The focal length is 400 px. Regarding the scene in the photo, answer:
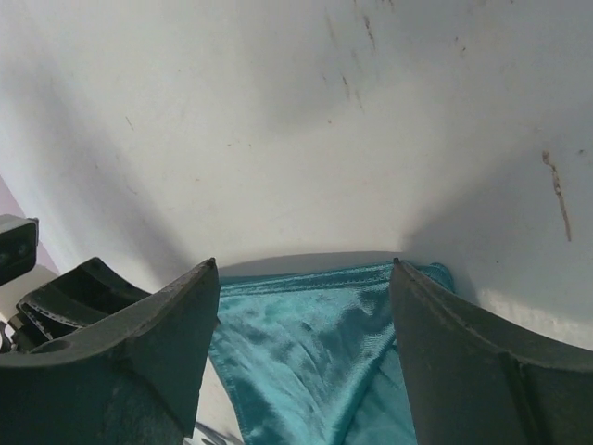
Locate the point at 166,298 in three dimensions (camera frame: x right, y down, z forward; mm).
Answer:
(-34, 20, 107)

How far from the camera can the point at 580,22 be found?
0.083 meters

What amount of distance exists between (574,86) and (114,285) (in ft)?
1.061

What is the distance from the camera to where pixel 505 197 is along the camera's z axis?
112 millimetres

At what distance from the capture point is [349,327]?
7.39 inches

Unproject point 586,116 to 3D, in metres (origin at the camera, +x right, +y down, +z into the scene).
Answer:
(0.067, -0.025, 0.090)

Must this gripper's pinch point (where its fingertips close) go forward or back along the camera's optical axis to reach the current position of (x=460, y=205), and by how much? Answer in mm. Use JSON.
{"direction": "back", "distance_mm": 26}

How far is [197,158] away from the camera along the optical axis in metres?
0.220

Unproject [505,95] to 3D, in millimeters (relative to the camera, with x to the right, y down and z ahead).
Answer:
(53, -33, 100)

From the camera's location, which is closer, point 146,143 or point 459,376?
point 459,376

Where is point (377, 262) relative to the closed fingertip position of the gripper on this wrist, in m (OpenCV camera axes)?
(0.030, -0.001, 0.012)

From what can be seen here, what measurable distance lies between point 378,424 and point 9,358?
0.632 feet

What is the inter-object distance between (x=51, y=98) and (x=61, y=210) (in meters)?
0.215

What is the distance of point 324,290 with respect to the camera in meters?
0.189

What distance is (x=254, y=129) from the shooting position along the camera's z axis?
175 millimetres

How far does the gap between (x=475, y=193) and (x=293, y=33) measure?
8.1 centimetres

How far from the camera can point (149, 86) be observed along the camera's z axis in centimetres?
22.0

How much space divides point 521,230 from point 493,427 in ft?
0.211

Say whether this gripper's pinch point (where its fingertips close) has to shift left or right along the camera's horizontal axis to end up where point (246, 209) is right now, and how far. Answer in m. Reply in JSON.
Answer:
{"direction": "left", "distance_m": 0.029}

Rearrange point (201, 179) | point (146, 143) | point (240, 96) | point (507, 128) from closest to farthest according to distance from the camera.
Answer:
point (507, 128) < point (240, 96) < point (201, 179) < point (146, 143)

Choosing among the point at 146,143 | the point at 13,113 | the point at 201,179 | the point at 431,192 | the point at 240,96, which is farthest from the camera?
the point at 13,113

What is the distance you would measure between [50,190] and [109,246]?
0.146 m

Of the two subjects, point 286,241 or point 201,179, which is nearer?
point 286,241

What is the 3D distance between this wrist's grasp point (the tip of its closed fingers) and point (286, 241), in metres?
0.051

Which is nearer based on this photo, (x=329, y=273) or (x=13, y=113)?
(x=329, y=273)

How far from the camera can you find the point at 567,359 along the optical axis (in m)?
0.062

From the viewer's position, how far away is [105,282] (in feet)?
1.047
